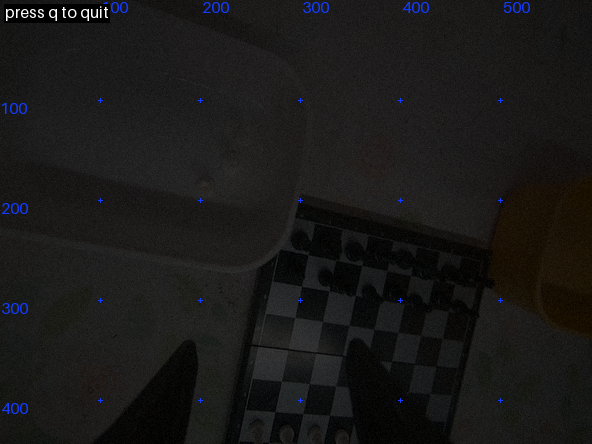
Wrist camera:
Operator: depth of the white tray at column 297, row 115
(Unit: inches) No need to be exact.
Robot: about 8 inches
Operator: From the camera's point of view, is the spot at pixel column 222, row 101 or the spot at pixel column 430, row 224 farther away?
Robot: the spot at pixel column 430, row 224
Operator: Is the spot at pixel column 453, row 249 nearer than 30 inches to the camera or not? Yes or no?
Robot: yes
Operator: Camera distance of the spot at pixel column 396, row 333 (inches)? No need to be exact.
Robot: about 12 inches
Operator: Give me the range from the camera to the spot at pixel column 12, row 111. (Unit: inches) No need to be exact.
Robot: about 7 inches
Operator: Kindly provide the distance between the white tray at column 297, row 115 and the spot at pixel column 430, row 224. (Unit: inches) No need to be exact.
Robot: about 9 inches
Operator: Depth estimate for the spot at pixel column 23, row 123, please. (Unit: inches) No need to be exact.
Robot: about 7 inches
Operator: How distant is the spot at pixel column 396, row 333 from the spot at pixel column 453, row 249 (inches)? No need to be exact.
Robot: about 5 inches
